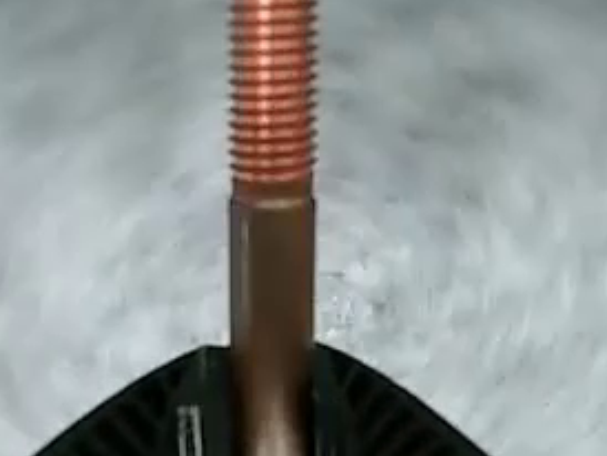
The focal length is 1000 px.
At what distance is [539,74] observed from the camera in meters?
0.164

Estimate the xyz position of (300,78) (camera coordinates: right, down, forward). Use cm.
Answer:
(0.0, -1.7, 11.1)

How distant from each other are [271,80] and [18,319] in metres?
0.077

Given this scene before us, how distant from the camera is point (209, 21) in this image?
148 mm

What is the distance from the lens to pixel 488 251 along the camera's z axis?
179 millimetres

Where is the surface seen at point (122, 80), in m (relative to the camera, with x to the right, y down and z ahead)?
(-0.027, -0.022, 0.150)

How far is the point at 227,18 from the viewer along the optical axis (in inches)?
5.85

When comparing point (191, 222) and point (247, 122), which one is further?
point (191, 222)

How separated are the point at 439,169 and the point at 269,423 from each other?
0.065 metres

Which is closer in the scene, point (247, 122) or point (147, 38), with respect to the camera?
point (247, 122)

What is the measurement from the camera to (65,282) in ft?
0.539

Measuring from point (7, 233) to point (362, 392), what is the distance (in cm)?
6.7

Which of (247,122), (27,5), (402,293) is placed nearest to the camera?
(247,122)

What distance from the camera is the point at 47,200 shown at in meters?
0.157

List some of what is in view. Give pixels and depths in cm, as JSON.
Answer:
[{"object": "copper bolt", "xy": [273, 71], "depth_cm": 11.0}]

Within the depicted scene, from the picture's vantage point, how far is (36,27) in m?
0.144

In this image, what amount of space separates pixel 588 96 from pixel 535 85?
10 millimetres

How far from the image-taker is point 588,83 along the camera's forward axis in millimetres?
167
